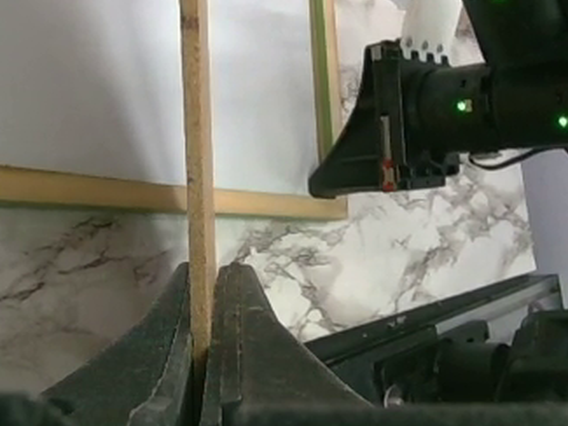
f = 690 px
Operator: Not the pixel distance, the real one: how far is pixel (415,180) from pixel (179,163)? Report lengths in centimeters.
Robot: 15.6 centimeters
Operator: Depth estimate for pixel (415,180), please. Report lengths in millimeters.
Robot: 458 millimeters
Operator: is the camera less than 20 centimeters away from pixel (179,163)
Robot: No
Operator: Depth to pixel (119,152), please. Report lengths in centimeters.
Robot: 40.9 centimeters
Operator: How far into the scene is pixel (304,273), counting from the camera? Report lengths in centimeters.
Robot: 52.7 centimeters
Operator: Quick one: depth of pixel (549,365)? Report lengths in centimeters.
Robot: 53.9 centimeters
